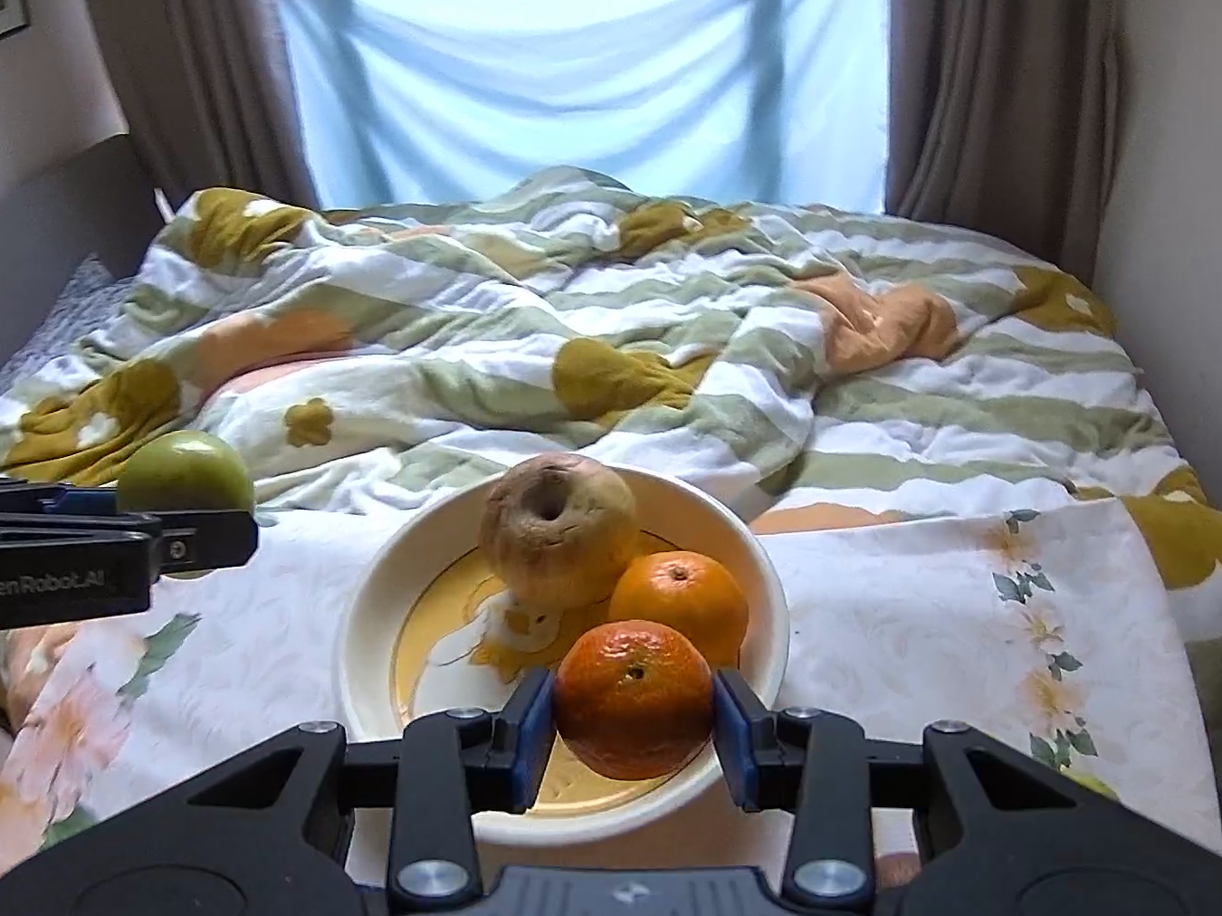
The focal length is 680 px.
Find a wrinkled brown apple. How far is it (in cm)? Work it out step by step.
Pixel: (561, 524)
Edges: (483, 519), (637, 541)
Apparent size = √((637 − 483)² + (541 − 519)²) = 156 px
Physical size ≈ 6.8 cm
Distance = focal length × physical size / apparent size = 680 × 6.8 / 156 = 29.6 cm
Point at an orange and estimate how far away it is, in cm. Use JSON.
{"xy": [631, 687], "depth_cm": 12.6}
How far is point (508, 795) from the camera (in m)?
0.095
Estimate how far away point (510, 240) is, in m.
0.967
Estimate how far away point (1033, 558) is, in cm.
32.5
